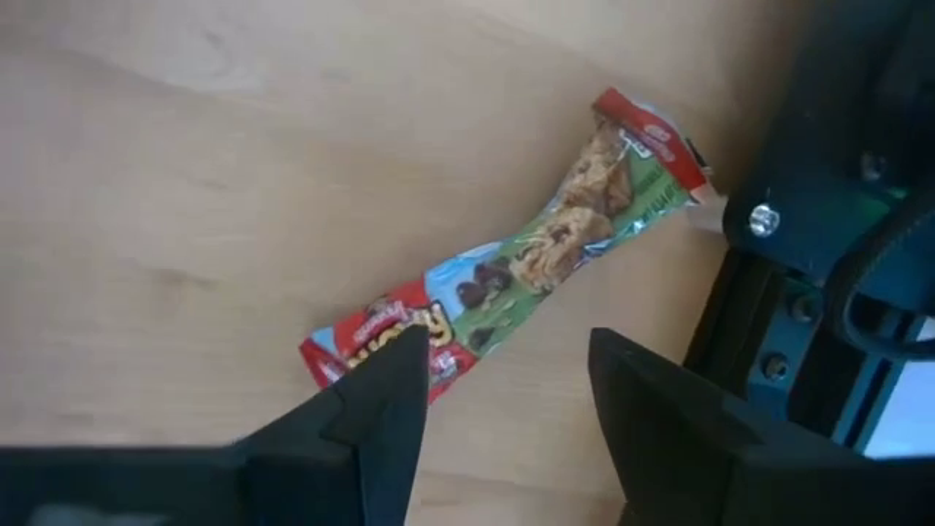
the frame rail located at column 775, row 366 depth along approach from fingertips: 2.2 cm.
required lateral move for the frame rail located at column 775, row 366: Right.
